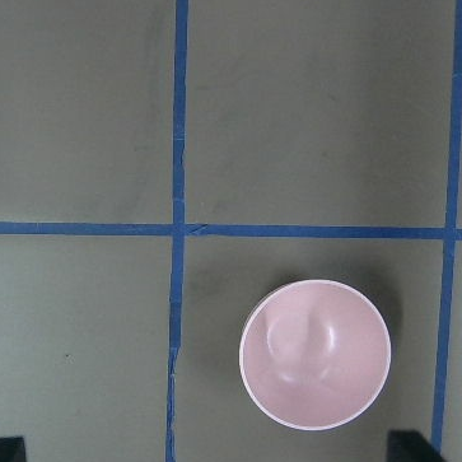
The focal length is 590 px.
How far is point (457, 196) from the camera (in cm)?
50.5
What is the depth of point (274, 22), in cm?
48.5
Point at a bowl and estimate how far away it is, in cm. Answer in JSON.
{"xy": [316, 344], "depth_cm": 50.9}
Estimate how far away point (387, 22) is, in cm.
48.9
